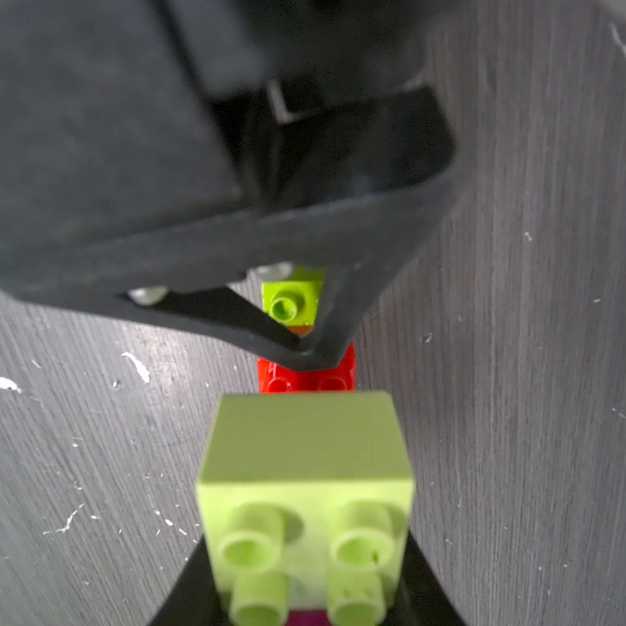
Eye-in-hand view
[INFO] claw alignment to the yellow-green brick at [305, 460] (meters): 0.00 left, then 0.04 up
